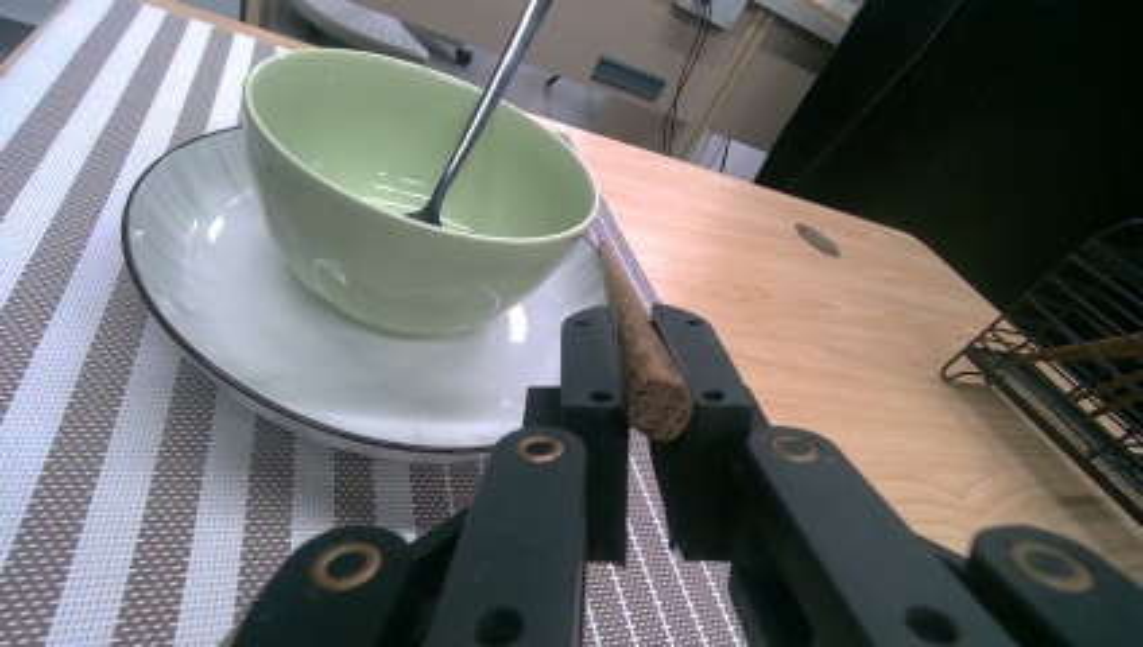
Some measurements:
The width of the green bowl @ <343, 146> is 3.8 in.
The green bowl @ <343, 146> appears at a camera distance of 9.0 in.
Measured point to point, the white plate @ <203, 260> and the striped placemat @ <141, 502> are 3.4 in apart.
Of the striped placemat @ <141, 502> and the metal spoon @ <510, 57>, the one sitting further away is the metal spoon.
